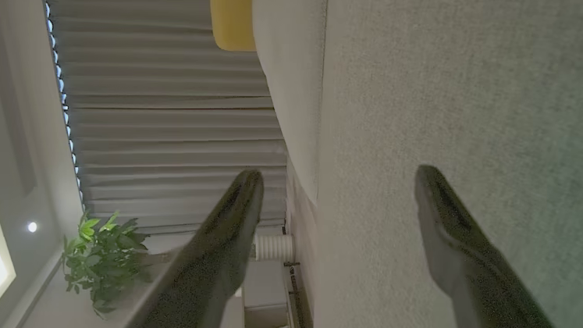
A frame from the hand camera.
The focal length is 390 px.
[request] Which one's further back, the spot at pixel x=147, y=230 or the spot at pixel x=194, y=38?
(A) the spot at pixel x=147, y=230 (B) the spot at pixel x=194, y=38
[reply] (A)
[request] Checking: how far is the plant at x=102, y=258 from my camera right now?
(A) 1.66 m (B) 2.39 m (C) 3.44 m (D) 4.95 m
[reply] (C)
[request] Which would the camera see as farther away: the spot at pixel x=497, y=30 or the spot at pixel x=568, y=108?
(A) the spot at pixel x=497, y=30 (B) the spot at pixel x=568, y=108
[reply] (A)
[request] what is distance of the spot at pixel x=395, y=250 to the camera
(A) 0.10 m (B) 0.20 m
[reply] (B)
[request] Need depth of the spot at pixel x=228, y=89 from the camera.
(A) 8.97 m (B) 5.90 m (C) 2.56 m (D) 3.88 m
[reply] (D)
[request] I'd like the distance from the camera to the spot at pixel x=221, y=128.
(A) 4.04 m (B) 2.53 m (C) 1.59 m (D) 1.00 m
[reply] (A)
[request] what's the real distance the plant at x=102, y=258 to the spot at pixel x=194, y=38
(A) 2.10 m (B) 4.38 m
[reply] (A)
